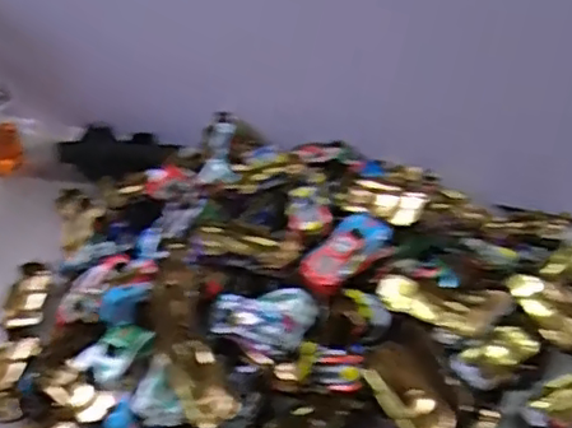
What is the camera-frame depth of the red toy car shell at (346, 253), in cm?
47.9
